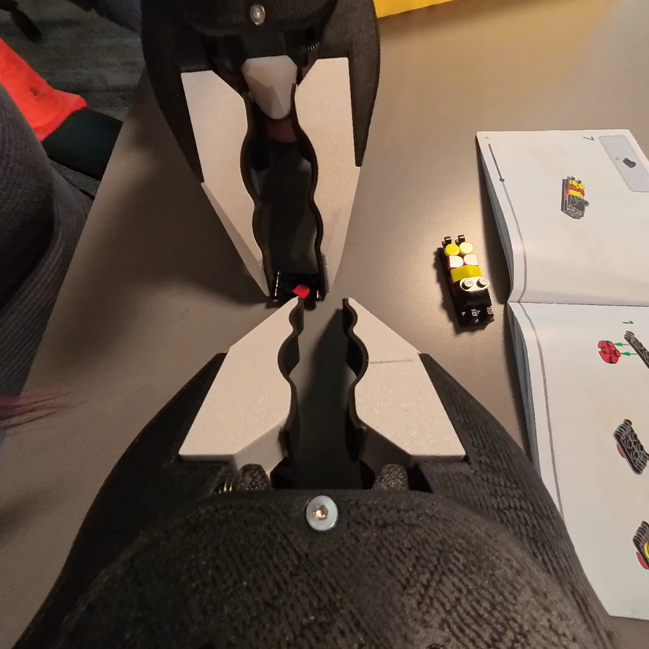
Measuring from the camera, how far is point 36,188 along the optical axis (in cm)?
21.1

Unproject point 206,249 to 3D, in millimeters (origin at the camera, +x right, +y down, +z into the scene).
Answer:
(-77, -48, 177)

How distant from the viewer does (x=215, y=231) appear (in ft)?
0.593

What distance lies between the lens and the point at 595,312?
0.479 ft

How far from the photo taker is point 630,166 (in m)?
0.175

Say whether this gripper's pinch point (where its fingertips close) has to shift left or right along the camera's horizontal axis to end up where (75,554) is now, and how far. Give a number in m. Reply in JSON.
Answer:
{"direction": "left", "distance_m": 0.044}

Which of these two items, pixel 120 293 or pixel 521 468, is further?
pixel 120 293

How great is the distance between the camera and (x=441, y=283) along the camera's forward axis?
0.161 meters

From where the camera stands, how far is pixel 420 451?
64mm

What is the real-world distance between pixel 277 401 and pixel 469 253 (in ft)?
0.456

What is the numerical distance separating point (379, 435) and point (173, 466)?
1.91 inches

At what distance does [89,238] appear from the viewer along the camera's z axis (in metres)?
0.184

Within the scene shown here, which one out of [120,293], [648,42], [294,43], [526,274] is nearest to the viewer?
[294,43]

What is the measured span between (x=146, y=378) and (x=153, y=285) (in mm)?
58

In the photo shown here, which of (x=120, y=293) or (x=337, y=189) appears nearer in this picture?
(x=337, y=189)

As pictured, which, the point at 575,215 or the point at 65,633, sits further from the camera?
the point at 575,215

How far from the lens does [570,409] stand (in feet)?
0.425

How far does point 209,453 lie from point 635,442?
18.1 centimetres

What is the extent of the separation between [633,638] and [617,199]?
0.705 feet

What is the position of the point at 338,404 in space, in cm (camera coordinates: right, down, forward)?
(0.7, 4.2, 14.2)

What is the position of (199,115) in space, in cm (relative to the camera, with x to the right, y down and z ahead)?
(-5.4, -9.1, 11.9)

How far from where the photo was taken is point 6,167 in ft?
0.611

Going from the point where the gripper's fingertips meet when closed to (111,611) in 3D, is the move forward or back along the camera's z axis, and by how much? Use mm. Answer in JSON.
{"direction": "back", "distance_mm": 114}

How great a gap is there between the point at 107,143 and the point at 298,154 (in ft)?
1.153

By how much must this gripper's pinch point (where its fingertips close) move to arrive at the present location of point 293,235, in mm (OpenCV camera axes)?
(-20, -45, 24)

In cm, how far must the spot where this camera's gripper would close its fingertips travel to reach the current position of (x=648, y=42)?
33.9

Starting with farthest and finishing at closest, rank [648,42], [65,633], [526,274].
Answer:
[648,42] > [526,274] > [65,633]
